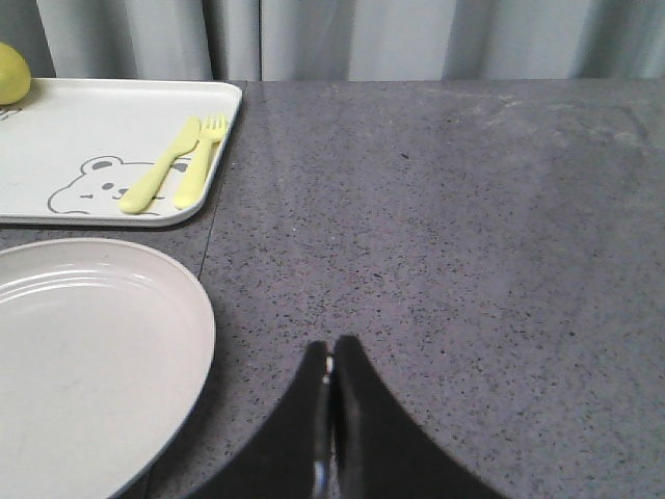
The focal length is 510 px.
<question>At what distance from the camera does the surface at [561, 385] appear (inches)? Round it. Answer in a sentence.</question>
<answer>In camera coordinates, the surface at [561, 385] has a depth of 12in.</answer>
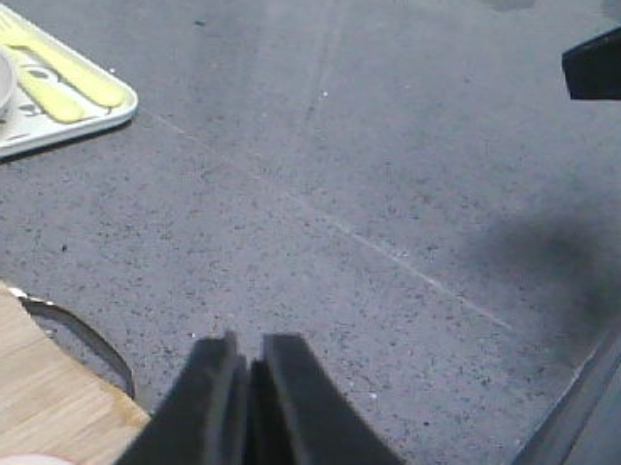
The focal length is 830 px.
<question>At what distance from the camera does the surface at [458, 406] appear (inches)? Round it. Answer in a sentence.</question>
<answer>In camera coordinates, the surface at [458, 406] has a depth of 16in.</answer>
